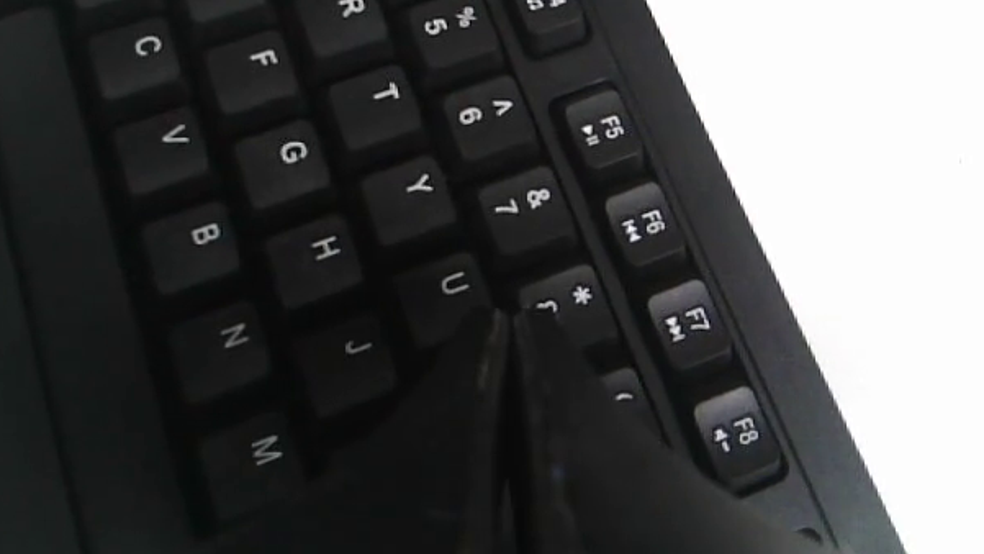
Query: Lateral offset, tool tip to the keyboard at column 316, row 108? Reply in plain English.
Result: About 1.4 in left.
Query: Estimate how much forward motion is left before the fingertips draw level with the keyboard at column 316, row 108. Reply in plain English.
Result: 1.7 in more.
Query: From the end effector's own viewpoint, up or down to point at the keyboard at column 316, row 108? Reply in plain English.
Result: The answer is up.
